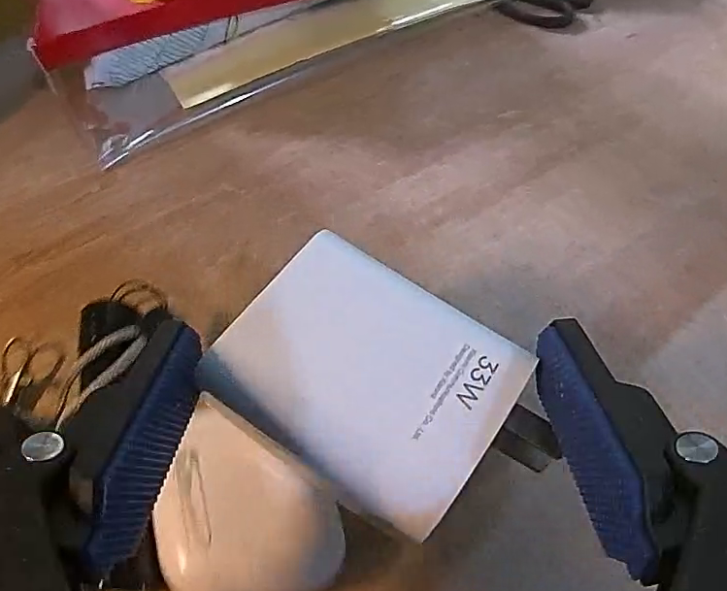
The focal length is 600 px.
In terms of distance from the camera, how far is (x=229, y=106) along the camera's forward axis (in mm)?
248

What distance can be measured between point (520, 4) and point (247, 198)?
0.604 ft

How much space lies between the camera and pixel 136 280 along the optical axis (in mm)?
197

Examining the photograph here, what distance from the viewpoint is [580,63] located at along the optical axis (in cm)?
25.4

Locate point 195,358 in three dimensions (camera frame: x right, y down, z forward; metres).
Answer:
(-0.033, 0.013, 0.117)

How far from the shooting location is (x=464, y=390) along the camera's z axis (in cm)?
11.3

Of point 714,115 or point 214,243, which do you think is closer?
point 214,243

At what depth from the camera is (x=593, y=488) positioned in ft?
0.29

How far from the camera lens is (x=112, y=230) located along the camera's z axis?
21.1cm

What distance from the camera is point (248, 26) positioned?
0.892ft

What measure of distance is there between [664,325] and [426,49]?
0.17m

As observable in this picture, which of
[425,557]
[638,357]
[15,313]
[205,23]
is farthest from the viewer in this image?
[205,23]

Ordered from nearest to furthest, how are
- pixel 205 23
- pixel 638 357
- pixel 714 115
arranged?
pixel 638 357 → pixel 714 115 → pixel 205 23

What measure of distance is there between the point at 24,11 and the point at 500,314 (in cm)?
32.3

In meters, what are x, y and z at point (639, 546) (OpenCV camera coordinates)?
(0.036, 0.036, 0.070)

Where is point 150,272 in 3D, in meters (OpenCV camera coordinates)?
(-0.073, -0.006, 0.199)

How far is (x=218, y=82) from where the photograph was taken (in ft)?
0.84

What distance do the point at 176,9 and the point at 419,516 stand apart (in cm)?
24.1

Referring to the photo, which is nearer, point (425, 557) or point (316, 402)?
point (316, 402)

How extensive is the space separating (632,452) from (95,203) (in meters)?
0.21

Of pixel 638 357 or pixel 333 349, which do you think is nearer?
pixel 333 349

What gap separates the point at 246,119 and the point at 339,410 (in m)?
0.17

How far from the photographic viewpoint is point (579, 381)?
0.319 ft
